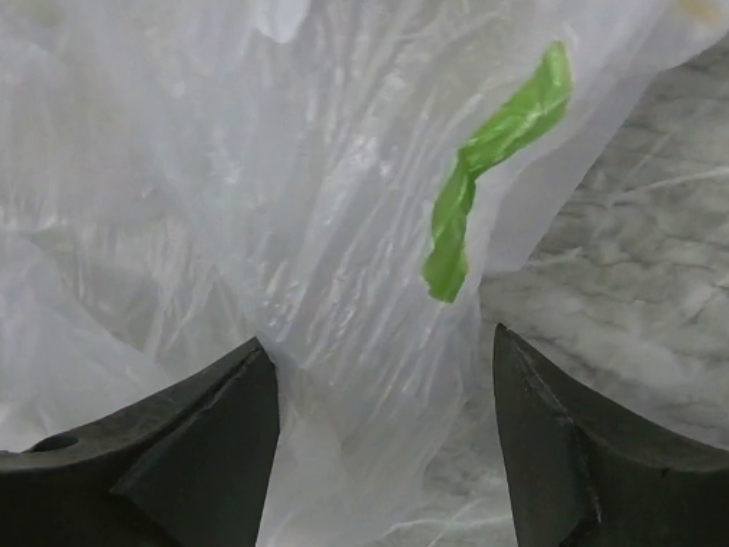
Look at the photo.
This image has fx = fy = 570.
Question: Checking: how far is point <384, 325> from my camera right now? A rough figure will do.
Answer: 18 cm

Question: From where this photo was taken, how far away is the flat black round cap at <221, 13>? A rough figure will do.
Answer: I don't see any flat black round cap in this image.

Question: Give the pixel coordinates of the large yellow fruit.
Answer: I don't see a large yellow fruit.

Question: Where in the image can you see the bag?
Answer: <354, 218>

